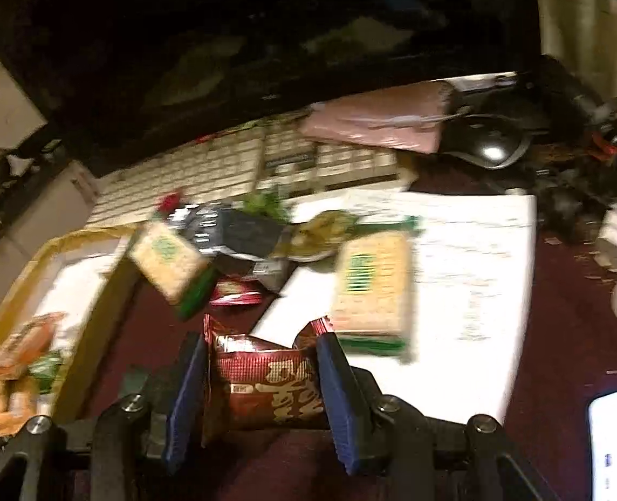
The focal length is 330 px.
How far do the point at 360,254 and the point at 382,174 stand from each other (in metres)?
0.11

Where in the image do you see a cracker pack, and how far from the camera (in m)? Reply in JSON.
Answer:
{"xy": [372, 292], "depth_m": 0.197}

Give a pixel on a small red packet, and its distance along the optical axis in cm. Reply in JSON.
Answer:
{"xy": [234, 292], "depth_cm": 24.7}

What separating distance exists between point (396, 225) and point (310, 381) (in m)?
0.15

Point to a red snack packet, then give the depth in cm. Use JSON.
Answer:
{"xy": [267, 388], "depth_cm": 11.2}

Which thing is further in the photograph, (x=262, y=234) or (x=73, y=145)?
(x=73, y=145)

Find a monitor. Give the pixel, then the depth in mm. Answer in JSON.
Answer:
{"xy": [265, 14], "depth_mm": 295}

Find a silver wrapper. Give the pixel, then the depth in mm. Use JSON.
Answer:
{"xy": [232, 230], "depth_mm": 258}

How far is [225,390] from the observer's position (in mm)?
109

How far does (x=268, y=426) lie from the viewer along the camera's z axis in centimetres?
10.8

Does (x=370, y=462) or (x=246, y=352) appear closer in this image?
(x=370, y=462)

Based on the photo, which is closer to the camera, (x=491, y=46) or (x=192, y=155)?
(x=491, y=46)

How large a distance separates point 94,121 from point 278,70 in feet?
0.94

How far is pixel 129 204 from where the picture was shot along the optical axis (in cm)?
39.6

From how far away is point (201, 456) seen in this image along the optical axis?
16.8cm

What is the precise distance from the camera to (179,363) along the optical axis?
0.09 meters

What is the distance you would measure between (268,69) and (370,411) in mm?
376

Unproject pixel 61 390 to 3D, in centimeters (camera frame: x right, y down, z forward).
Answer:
(-19.3, 11.3, 19.5)

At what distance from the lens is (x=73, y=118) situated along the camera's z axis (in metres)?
0.39

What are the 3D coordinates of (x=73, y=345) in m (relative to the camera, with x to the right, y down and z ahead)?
(-0.193, 0.081, 0.219)

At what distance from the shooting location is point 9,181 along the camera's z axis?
2.977 ft

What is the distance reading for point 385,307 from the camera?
7.30 inches

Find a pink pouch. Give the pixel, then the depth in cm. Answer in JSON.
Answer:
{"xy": [377, 122], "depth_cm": 29.5}
